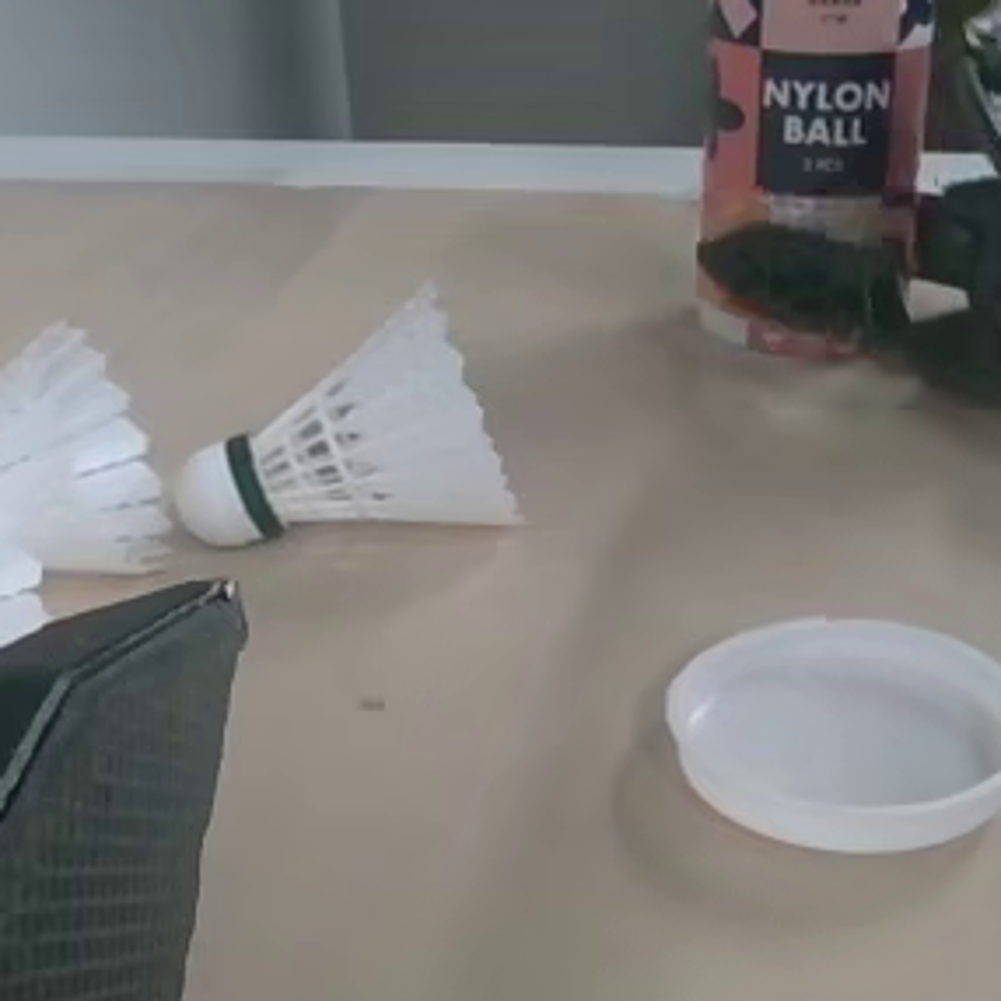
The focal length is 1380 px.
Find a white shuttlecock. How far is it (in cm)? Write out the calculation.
Position in the image: (386, 439)
Edge pixels: (184, 520), (477, 403)
Size in the image = √((477 - 184)² + (520 - 403)²) = 315 px
Physical size ≈ 7.7 cm
Distance from the camera = focal length · physical size / size in the image = 1380 · 7.7 / 315 = 33.7 cm
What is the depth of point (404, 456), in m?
0.345
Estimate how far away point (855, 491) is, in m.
0.379
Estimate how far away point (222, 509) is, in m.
0.326
